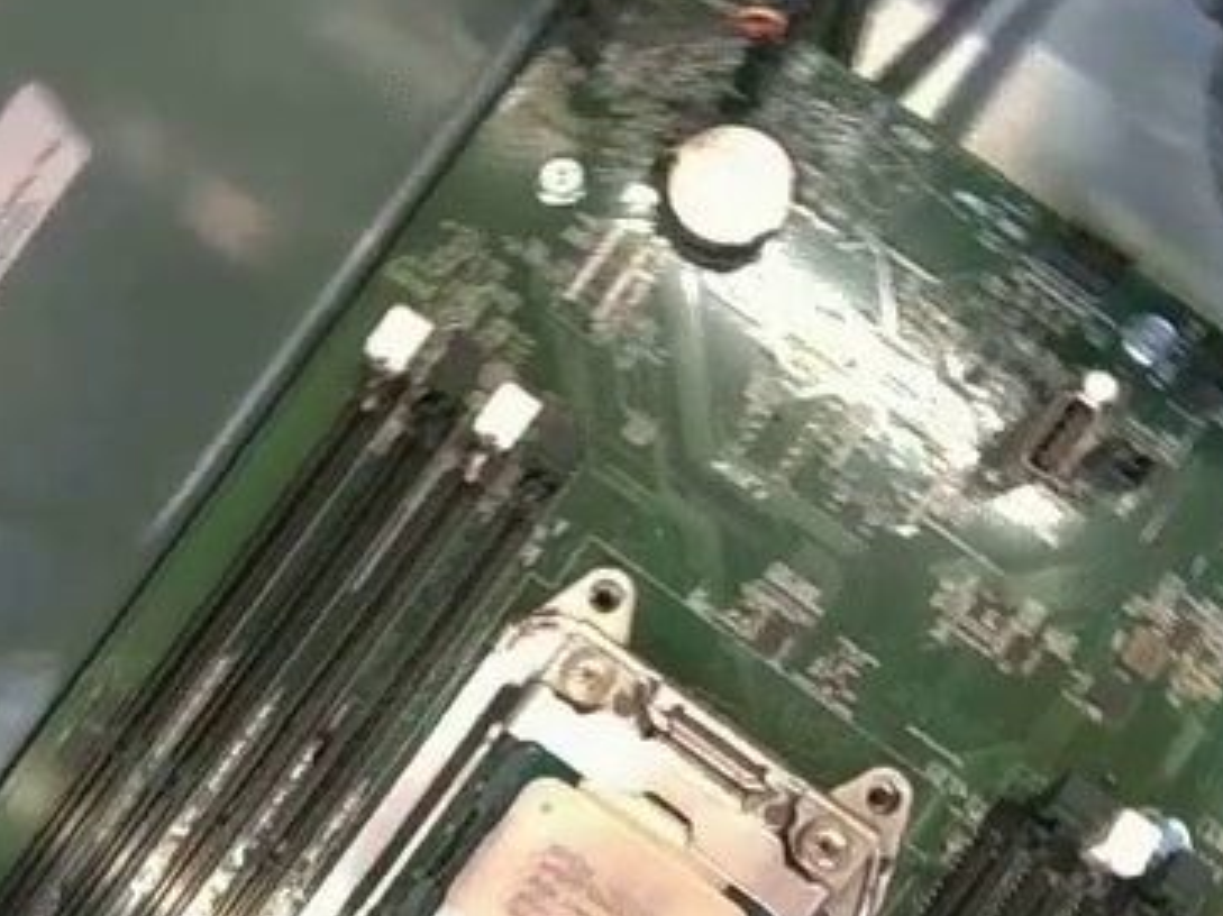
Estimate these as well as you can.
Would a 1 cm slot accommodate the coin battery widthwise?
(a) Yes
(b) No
b
